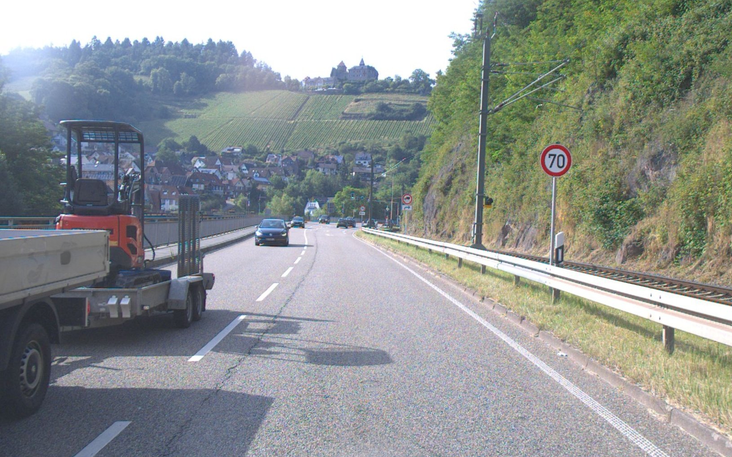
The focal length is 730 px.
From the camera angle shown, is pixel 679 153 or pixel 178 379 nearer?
pixel 178 379

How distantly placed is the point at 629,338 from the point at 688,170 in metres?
21.7

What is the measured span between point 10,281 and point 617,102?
35.3 m

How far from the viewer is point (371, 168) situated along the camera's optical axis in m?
76.2

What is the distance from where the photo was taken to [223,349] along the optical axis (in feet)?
28.2

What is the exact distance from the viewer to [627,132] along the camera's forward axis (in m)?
34.6

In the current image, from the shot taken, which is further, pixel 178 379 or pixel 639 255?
pixel 639 255

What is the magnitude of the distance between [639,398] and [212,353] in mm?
4677

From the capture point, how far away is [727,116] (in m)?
26.7

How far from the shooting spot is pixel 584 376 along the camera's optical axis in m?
7.15

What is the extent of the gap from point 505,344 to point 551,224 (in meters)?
31.6

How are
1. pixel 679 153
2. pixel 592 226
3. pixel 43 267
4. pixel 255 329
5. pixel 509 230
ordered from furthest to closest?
pixel 509 230
pixel 592 226
pixel 679 153
pixel 255 329
pixel 43 267

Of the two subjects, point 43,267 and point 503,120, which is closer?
point 43,267

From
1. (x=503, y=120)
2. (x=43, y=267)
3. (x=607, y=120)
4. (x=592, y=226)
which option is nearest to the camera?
(x=43, y=267)

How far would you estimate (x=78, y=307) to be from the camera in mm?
7100

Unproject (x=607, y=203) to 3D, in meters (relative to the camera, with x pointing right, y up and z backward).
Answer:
(10.94, 1.07, -32.56)

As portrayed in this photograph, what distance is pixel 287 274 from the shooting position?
2026 centimetres

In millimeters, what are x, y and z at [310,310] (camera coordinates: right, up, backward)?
(-929, -1320, -12338)

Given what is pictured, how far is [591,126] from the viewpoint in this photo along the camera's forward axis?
3720 cm

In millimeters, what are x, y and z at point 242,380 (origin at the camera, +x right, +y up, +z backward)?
(-1166, -1372, -6935)

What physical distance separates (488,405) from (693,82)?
2988 cm

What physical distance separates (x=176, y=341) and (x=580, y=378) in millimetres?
4999

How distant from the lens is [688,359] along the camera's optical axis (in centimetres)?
652
